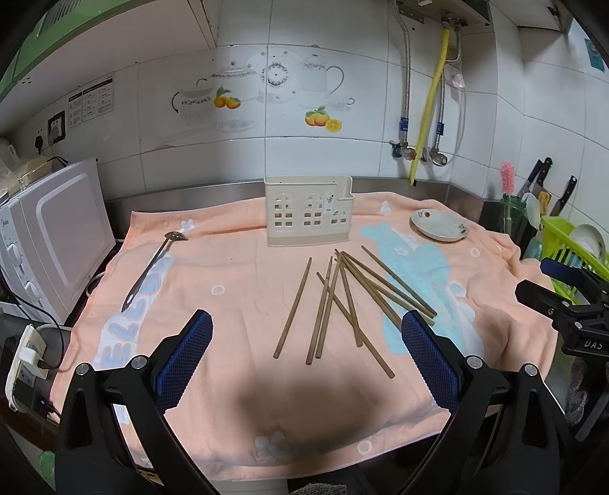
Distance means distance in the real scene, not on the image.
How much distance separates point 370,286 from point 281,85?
0.49 m

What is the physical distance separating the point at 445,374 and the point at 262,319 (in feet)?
0.98

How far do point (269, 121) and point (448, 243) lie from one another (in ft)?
1.83

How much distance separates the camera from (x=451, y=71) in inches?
19.38

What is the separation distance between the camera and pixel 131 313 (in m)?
0.30

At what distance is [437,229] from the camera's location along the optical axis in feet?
2.03

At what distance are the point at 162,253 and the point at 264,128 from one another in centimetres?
37.5

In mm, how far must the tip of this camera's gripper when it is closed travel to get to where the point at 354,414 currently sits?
181

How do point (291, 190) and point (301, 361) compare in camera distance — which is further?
point (291, 190)

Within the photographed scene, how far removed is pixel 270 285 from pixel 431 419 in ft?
1.08

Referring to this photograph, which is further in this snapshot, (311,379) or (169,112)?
(169,112)

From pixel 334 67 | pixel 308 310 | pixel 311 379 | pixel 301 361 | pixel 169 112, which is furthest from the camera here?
pixel 334 67

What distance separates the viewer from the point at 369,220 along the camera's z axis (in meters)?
0.65

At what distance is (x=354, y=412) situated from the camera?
21.2 cm

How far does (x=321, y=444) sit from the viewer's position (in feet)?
0.58

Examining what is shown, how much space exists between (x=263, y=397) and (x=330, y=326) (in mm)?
144

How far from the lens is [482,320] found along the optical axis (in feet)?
1.03

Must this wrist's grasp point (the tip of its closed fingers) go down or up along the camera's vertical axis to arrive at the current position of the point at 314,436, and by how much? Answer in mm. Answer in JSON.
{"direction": "down", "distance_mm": 166}

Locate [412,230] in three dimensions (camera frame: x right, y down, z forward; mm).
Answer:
(298, -44, 618)

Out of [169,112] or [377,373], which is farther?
[169,112]

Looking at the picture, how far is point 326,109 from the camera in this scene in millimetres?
525

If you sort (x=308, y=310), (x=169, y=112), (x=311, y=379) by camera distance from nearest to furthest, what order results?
(x=311, y=379) < (x=308, y=310) < (x=169, y=112)

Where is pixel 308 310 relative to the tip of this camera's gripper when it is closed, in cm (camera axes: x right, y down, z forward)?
(0.3, 6.6, 22.3)

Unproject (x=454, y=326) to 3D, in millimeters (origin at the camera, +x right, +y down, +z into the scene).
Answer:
(242, 133, 313)

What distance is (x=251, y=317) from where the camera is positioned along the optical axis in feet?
1.09

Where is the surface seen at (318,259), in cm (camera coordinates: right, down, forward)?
(2.4, 2.7, 47.9)

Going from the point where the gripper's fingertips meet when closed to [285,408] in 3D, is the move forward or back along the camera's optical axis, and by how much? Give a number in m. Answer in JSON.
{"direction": "forward", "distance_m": 0.085}
